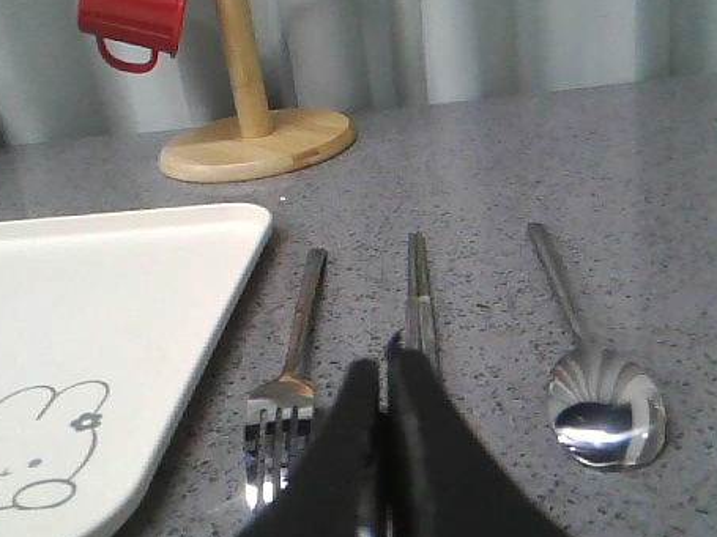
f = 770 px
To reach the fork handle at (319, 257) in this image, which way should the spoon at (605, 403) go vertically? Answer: Up.
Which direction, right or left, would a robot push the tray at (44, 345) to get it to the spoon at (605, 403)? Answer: Right.
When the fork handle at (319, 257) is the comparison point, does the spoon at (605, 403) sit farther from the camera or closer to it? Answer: Closer.
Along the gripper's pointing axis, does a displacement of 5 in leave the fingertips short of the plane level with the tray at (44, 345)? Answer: Yes.
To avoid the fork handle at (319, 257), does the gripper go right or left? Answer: Right.
